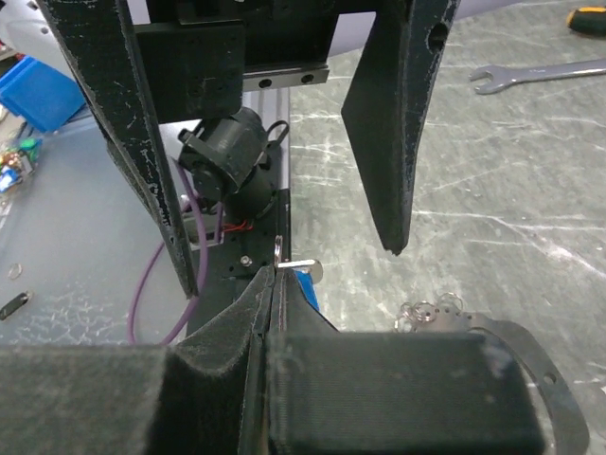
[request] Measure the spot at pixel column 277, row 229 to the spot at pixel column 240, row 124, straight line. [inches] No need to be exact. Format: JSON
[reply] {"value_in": 5}
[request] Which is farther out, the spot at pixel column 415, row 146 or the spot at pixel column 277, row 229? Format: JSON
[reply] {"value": "spot at pixel column 277, row 229"}
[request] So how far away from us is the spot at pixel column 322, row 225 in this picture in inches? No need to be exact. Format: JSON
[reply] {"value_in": 19}
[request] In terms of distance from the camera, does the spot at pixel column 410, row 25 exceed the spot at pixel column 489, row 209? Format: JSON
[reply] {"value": false}
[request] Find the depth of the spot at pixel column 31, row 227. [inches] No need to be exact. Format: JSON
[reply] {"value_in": 25}
